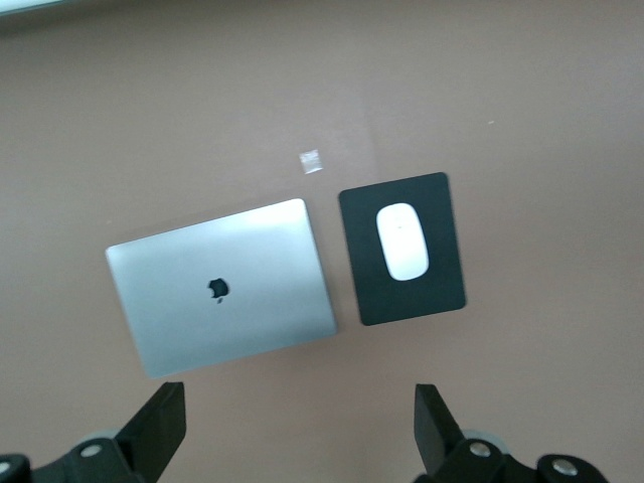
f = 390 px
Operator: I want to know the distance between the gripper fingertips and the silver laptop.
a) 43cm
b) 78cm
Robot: a) 43cm
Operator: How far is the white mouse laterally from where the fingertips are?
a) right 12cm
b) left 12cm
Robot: a) right 12cm
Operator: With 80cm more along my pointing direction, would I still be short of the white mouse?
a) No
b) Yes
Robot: a) No
